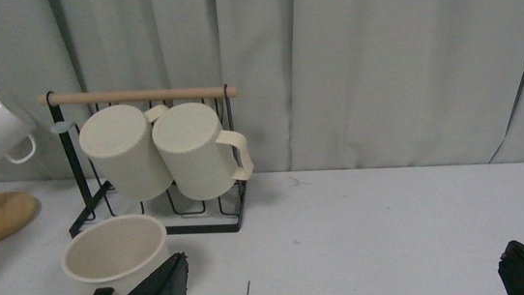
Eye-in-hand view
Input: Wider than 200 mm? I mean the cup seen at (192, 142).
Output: no
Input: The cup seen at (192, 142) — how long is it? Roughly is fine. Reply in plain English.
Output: Looks like 118 mm.
